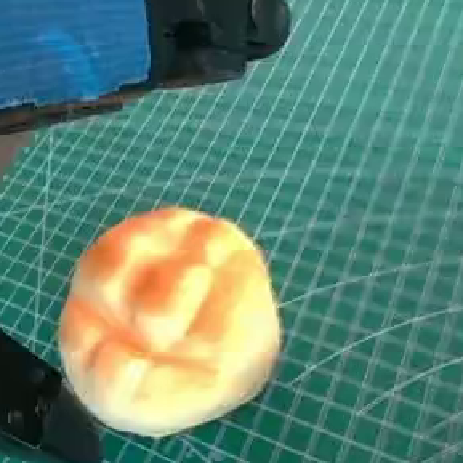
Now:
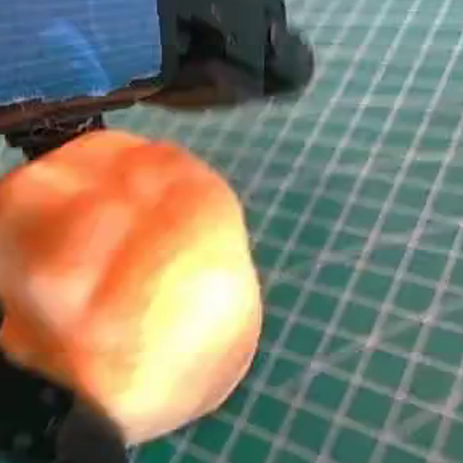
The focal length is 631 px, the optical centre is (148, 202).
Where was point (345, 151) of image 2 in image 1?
[321, 210]
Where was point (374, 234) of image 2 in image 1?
[344, 275]
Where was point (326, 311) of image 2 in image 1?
[314, 329]
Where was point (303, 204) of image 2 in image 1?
[294, 251]
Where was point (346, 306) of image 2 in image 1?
[328, 326]
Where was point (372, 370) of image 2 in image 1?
[347, 370]
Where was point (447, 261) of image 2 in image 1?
[392, 295]
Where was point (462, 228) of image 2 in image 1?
[401, 271]
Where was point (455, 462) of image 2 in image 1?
[399, 427]
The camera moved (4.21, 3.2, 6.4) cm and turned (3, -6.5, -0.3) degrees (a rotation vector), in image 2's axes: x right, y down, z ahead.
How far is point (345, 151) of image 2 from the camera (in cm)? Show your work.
Same point in image 1: (321, 210)
Lens distortion: small
Without the rotation = (321, 210) rotated by (-3, 6.5, 0.3) degrees = (401, 245)
Parallax in y = 245 - 151 = 94 px
Pixels from centre = 245 - 202 = 43 px
Depth = (focal length * move down - pixels from centre * move ahead) / parallax = (631 * 3.2 - 43 * 6.4) / 94 = (2019.2 - 275.2) / 94 = 1744 / 94 = 18.6 cm
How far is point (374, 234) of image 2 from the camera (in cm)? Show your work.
Same point in image 1: (344, 275)
Lens distortion: small
Without the rotation = (344, 275) rotated by (-3, 6.5, 0.3) degrees = (427, 314)
Parallax in y = 314 - 234 = 80 px
Pixels from centre = 314 - 202 = 112 px
Depth = (focal length * move down - pixels from centre * move ahead) / parallax = (631 * 3.2 - 112 * 6.4) / 80 = (2019.2 - 716.8) / 80 = 1302.4 / 80 = 16.3 cm
